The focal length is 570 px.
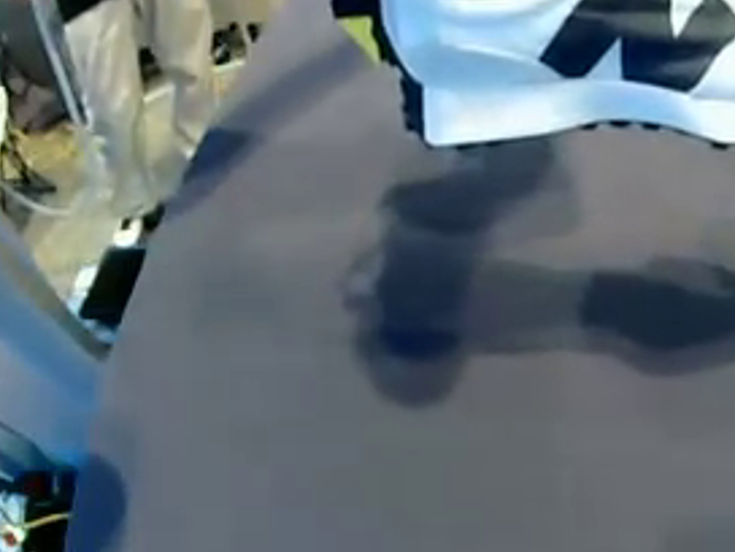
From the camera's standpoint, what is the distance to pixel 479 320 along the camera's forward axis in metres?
0.458

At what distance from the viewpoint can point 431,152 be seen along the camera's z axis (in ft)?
1.942

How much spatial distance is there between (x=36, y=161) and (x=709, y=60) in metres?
2.943

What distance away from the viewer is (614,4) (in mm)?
224

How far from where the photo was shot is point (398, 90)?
674 mm

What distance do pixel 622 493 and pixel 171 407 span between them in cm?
38.3

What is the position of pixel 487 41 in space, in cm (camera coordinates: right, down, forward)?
(5.2, -11.5, 25.6)

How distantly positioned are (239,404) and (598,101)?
1.175 ft

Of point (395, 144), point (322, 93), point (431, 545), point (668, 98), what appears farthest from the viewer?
point (322, 93)

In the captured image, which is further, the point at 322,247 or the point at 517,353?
the point at 322,247

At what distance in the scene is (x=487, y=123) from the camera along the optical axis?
0.287m

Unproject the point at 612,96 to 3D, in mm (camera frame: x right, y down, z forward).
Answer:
(116, -95, 258)

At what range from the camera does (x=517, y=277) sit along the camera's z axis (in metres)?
0.476

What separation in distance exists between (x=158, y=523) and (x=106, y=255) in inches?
38.02

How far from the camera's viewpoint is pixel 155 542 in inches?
16.10

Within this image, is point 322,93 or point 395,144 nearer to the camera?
point 395,144

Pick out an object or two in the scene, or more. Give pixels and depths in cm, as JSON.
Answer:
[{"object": "white shoe", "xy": [636, 44], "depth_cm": 23.1}]

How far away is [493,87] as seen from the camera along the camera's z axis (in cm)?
27.6
